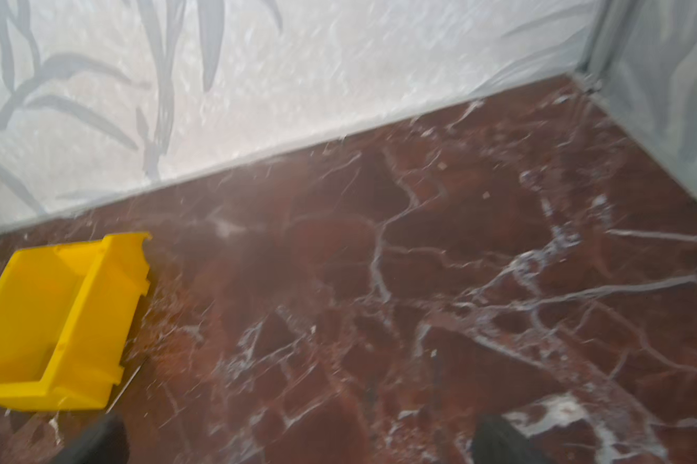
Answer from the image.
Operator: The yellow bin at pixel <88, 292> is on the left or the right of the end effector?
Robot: Left.
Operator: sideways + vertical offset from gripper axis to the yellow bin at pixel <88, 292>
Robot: 18.2 centimeters left and 10.6 centimeters down.
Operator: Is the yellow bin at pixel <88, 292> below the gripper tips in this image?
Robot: No.
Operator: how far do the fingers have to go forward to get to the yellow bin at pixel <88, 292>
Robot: 20.0 centimeters.
